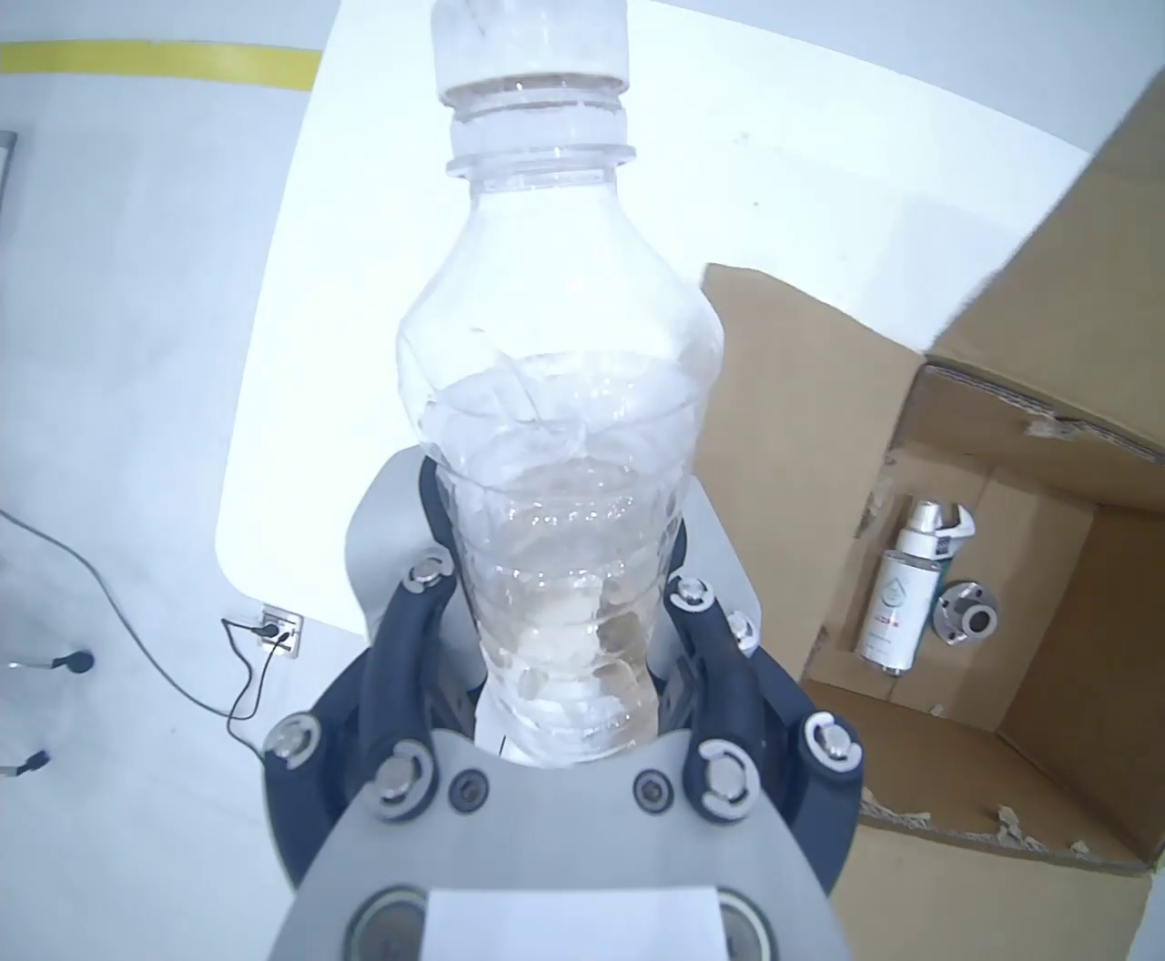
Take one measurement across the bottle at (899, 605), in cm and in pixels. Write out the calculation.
Real span: about 13.4 cm
Edge pixels: (873, 662), (942, 514)
Apparent span = sqrt((942 - 873)^2 + (662 - 514)^2) = 163 px
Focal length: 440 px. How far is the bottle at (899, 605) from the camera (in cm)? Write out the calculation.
Depth = focal length * real span / apparent span = 440 * 13.4 / 163 = 36.2 cm
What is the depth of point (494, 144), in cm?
6.6
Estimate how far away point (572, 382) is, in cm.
7.2
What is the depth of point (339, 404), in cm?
38.4
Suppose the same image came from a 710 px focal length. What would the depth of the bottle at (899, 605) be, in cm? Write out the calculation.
Depth = focal length * real span / apparent span = 710 * 13.4 / 163 = 58.4 cm
